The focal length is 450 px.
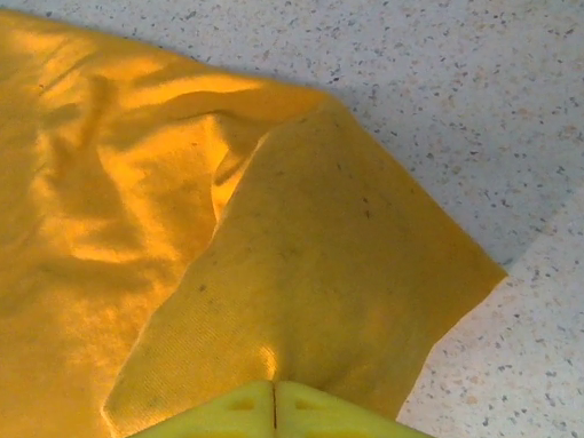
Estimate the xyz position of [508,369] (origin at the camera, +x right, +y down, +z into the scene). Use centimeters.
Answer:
(9.4, 6.6, 19.5)

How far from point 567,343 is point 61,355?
0.251m

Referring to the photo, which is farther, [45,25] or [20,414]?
[45,25]

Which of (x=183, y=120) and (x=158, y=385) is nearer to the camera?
(x=158, y=385)

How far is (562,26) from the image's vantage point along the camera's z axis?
0.223m

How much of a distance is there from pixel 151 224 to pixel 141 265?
0.92 inches

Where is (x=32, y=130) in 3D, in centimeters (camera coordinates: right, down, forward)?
(-16.4, -5.6, 27.7)

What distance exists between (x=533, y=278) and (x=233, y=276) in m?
0.146

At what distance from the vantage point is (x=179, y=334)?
11.2cm

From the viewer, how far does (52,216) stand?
258 mm

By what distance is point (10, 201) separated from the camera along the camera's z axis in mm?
270

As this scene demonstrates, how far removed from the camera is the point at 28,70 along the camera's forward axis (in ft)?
0.942

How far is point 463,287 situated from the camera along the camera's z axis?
199 mm

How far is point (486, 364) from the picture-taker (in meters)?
0.197

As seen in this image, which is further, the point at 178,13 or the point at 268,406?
the point at 178,13

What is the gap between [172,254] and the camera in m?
0.238

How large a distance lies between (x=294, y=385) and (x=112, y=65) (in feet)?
0.796
